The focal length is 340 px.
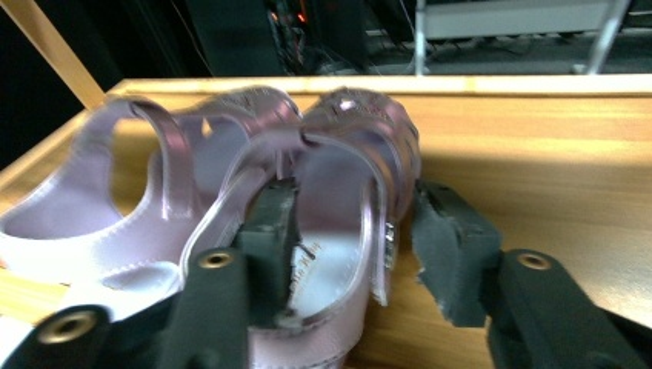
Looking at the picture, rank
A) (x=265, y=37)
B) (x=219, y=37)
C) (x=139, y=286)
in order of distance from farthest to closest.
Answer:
1. (x=265, y=37)
2. (x=219, y=37)
3. (x=139, y=286)

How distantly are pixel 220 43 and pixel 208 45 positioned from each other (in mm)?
64

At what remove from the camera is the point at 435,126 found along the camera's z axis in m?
0.214

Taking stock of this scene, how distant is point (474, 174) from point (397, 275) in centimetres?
7.4

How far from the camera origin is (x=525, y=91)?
217 millimetres

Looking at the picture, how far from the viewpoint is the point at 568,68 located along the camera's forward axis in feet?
5.248

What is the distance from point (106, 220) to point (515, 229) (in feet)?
0.626

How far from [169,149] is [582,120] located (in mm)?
221

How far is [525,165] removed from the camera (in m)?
0.177

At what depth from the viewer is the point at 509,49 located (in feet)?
5.938

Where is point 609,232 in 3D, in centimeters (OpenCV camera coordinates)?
(12.2, 2.1, 14.2)

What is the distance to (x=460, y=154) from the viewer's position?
19.2 cm

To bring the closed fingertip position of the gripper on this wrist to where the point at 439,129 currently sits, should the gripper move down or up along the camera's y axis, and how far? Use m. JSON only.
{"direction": "up", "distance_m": 0.041}

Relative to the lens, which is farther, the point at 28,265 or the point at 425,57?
the point at 425,57

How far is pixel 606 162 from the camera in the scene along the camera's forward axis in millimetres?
169

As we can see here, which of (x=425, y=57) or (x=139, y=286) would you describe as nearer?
(x=139, y=286)

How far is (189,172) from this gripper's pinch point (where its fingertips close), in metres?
0.069

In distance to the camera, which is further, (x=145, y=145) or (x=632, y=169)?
(x=145, y=145)

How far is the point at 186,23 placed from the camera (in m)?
1.493

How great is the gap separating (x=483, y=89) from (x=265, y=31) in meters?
1.750

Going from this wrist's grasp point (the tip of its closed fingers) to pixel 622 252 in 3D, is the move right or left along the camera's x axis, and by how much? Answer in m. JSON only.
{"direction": "right", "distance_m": 0.112}

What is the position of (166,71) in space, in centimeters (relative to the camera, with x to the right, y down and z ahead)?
(-72.2, -51.4, 151.5)

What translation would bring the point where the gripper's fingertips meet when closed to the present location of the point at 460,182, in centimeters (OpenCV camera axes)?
(6.3, -0.8, 6.5)

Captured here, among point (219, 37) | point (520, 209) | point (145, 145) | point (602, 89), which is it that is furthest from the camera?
point (219, 37)

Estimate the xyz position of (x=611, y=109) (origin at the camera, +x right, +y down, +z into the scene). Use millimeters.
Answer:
(168, -44, 195)

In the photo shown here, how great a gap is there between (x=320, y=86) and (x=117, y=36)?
4.587ft

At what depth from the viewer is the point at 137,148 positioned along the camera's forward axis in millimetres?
257
